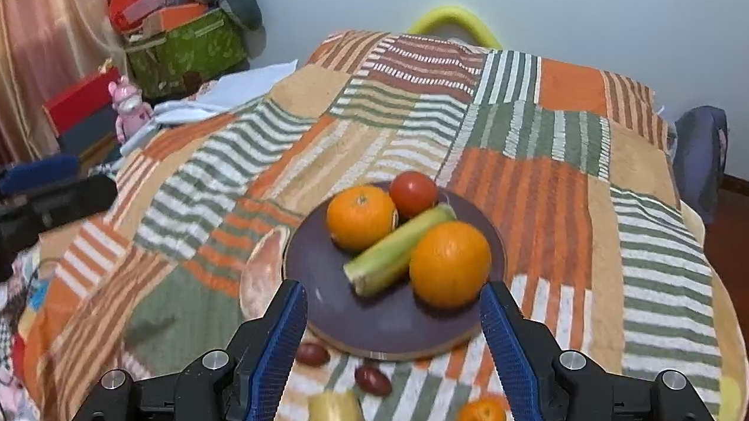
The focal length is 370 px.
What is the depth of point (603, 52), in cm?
113.0
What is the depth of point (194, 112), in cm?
74.0
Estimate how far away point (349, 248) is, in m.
0.322
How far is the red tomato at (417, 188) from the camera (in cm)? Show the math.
True span ≈ 4.2 cm
Edge pixels: (394, 202), (432, 181)
Span in pixels = √((432 − 394)² + (202 − 181)²) = 43 px
Distance = focal length × true span ÷ span in pixels = 370 × 4.2 ÷ 43 = 36.1 cm
